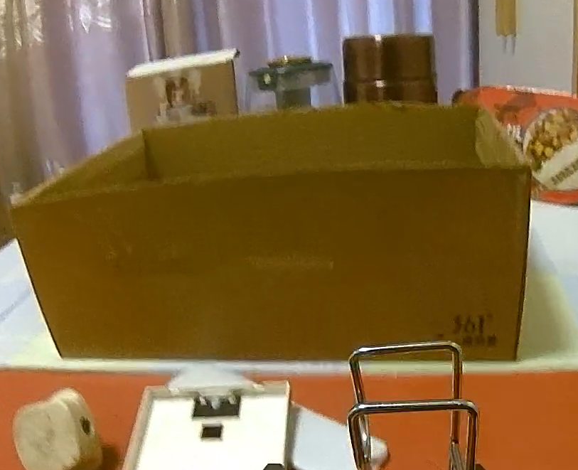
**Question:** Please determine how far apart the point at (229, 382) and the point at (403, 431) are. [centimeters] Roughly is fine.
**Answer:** I get 11 centimeters.

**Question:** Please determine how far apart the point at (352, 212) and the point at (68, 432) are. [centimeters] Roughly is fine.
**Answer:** I get 19 centimeters.

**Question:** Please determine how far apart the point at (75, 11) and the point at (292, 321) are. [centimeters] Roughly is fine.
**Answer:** I get 158 centimeters.

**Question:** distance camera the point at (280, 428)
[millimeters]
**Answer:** Around 262 millimeters.

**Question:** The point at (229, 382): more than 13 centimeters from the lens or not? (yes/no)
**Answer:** Yes

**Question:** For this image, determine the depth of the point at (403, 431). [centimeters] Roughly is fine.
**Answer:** The point at (403, 431) sits about 27 centimeters away.

